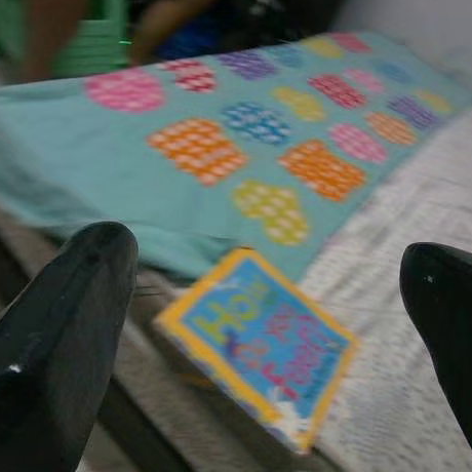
Not the length, the width: how wide is the book seen at x=262, y=339? Measure in inches.
about 7.3 inches
From this vantage point, how far off is the book seen at x=262, y=339? Measure in inches.
about 17.3 inches
